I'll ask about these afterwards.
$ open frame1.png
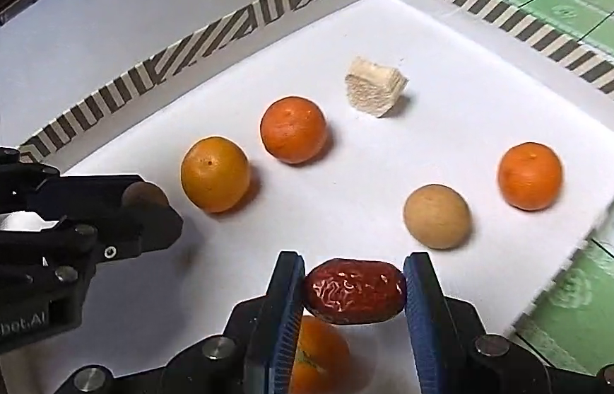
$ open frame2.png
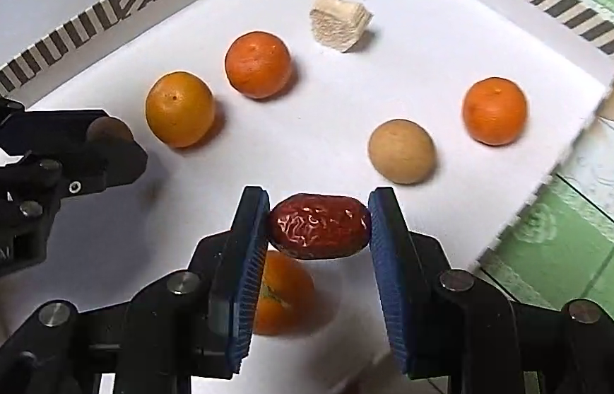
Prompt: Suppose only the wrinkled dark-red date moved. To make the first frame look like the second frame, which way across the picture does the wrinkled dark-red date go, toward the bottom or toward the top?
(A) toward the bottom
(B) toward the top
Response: (B) toward the top

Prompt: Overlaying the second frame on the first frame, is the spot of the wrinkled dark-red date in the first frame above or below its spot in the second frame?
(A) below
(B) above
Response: (A) below

